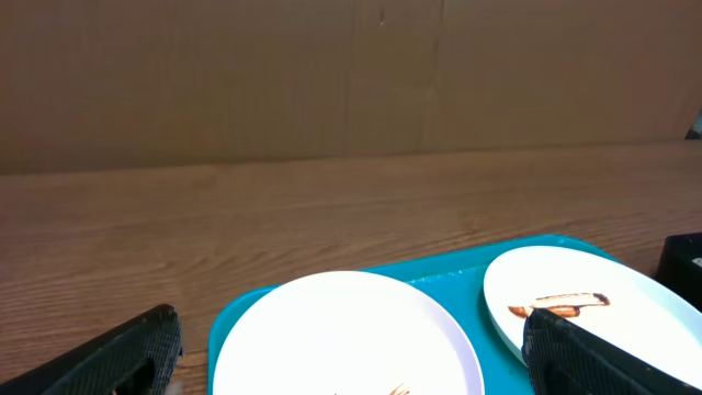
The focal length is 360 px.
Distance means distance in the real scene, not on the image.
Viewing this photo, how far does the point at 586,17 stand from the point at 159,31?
683mm

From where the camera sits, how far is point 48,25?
0.448m

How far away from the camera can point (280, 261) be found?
38.1 cm

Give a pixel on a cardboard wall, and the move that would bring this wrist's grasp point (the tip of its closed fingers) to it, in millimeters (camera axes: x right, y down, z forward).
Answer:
(351, 76), offset (0, -228, 470)

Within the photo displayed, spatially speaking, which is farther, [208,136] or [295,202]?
[208,136]

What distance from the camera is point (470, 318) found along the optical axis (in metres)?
0.318

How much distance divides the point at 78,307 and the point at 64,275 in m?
0.056

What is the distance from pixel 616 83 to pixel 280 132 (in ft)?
2.161

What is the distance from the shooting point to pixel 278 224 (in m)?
0.443

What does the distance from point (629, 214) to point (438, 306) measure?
390 millimetres

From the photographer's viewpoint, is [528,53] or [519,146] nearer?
[528,53]

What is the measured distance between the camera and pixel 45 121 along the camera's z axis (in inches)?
19.77

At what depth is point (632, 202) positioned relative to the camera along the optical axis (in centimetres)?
53.5

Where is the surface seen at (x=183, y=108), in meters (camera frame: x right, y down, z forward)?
(-0.254, -0.136, 0.534)

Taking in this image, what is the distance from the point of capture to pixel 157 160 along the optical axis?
56.6 centimetres

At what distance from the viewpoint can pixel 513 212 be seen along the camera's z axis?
496 millimetres

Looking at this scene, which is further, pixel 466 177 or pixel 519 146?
pixel 519 146

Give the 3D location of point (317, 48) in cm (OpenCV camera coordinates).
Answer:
(-5.2, -22.4, 53.3)
